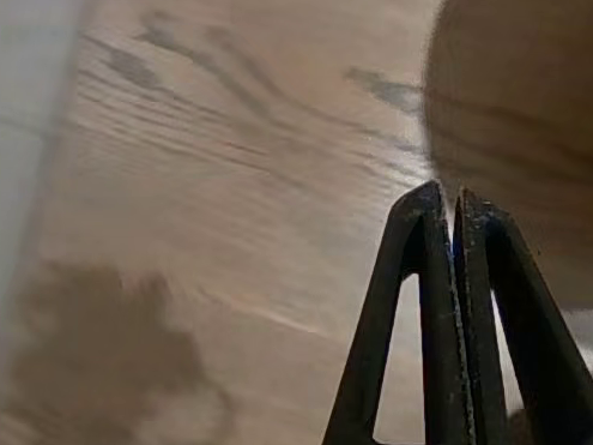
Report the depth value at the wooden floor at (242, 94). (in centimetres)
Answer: 82.5 cm
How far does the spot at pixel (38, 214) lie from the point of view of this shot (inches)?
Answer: 33.4 in
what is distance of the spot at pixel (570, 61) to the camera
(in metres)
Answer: 0.785 m
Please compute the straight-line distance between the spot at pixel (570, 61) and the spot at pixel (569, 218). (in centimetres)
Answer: 16.3 cm
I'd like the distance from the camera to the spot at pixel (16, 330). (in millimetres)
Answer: 853 mm
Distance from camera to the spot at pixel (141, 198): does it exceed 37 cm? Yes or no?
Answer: yes
